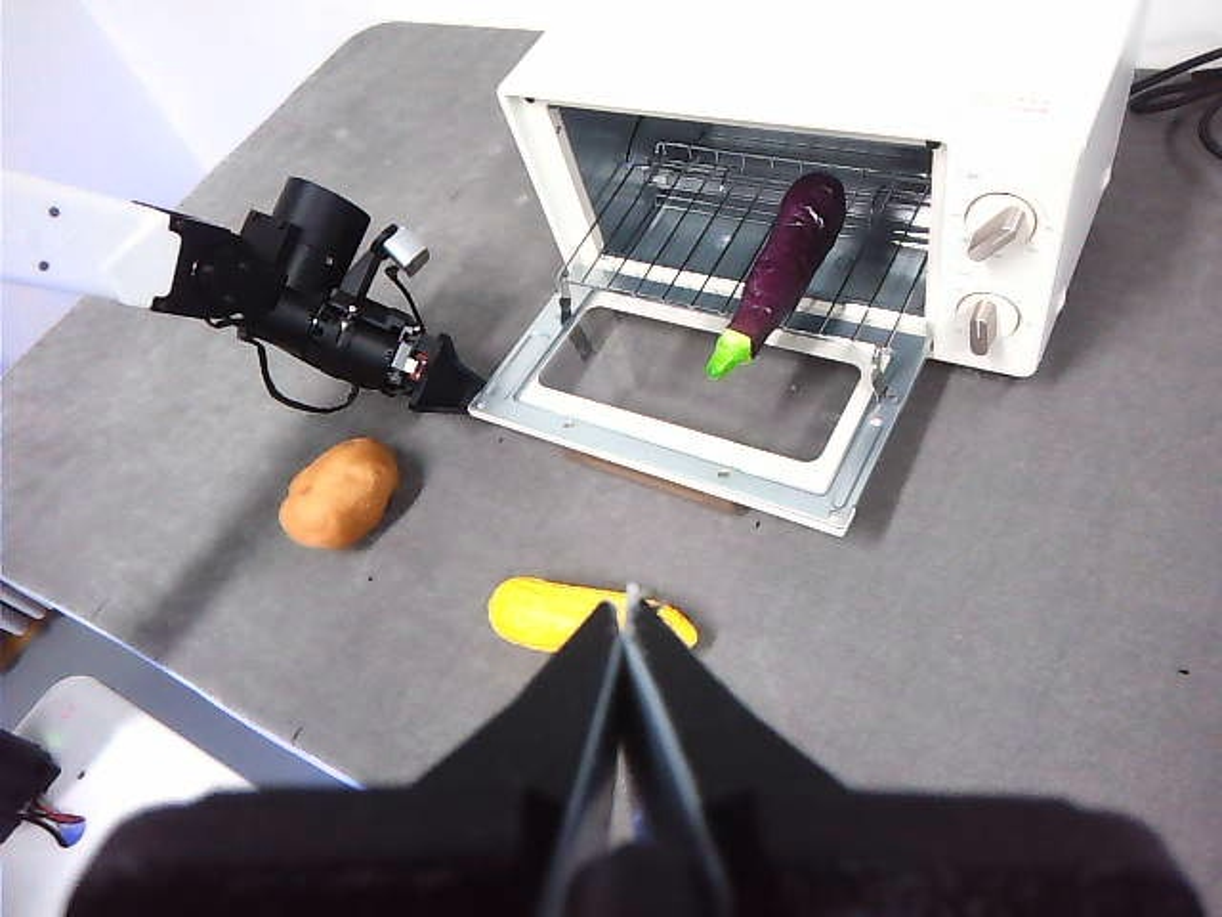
Q: How much length does the dark purple eggplant have?
A: around 14.2 cm
Q: Ignore everything else; how wide is the dark purple eggplant?
A: around 3.9 cm
Q: Give the depth of the open oven relative to the camera.
A: around 44.3 cm
